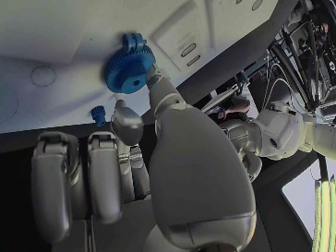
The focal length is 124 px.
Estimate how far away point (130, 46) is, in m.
0.095
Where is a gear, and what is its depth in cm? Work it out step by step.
Position in the image: (127, 71)
Endpoints: (113, 93), (145, 40)
Size in the image = sqrt((145 - 113)**2 + (93 - 40)**2) = 62 px
Actual size ~ 5.7 cm
Depth = focal length * actual size / size in the image = 124 * 5.7 / 62 = 11.4 cm
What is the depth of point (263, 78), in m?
1.056
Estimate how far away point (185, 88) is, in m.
0.318
